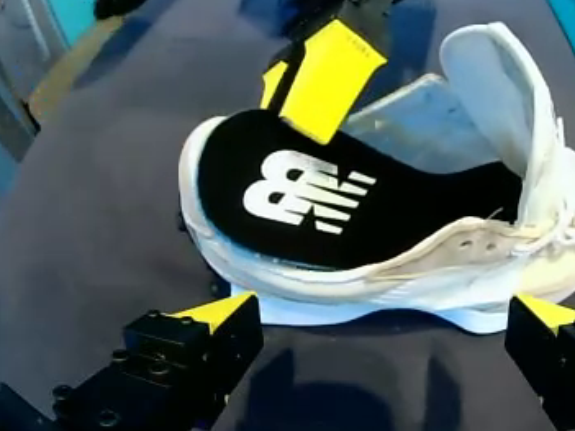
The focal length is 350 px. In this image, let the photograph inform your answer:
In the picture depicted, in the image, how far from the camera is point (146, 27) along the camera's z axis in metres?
0.400

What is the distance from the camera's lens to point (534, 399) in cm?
15.9

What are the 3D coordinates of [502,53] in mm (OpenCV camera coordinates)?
(69, -54, 89)

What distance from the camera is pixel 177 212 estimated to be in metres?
0.260

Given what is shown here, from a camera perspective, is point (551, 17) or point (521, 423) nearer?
point (521, 423)

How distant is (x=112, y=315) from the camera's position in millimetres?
230

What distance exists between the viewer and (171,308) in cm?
22.7

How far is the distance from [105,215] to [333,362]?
0.214m

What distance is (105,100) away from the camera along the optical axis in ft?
1.110

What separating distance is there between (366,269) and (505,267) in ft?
0.242

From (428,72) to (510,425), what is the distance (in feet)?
1.026

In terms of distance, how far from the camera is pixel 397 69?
0.301 meters

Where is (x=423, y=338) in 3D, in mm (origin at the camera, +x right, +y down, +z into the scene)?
(80, 79, 194)

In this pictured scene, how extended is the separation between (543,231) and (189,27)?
1.424ft

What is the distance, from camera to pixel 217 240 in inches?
5.52

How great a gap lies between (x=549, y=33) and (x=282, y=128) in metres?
0.433

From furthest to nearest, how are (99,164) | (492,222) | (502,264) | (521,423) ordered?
(99,164) > (521,423) > (502,264) > (492,222)

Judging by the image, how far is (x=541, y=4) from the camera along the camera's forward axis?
349mm

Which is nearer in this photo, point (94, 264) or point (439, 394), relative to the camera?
point (439, 394)

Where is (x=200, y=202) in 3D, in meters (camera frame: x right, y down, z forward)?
(-0.034, -0.004, 0.132)

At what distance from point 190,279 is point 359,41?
7.37 inches

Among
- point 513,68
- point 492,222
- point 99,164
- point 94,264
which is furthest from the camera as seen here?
point 99,164

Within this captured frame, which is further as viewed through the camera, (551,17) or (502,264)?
(551,17)
